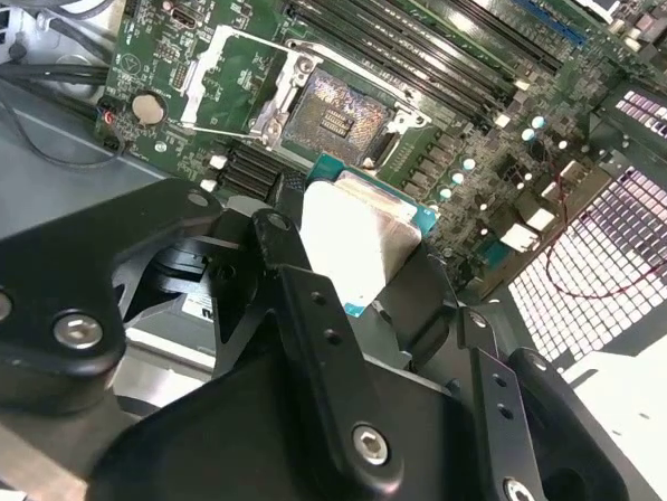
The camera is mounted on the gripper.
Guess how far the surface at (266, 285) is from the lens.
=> It's about 3.6in away.
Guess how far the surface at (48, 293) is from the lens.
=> It's about 2.4in away.
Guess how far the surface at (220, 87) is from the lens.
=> It's about 11.1in away.
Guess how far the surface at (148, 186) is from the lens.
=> It's about 3.8in away.
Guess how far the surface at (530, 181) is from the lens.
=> It's about 12.5in away.
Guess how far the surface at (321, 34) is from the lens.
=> It's about 10.3in away.
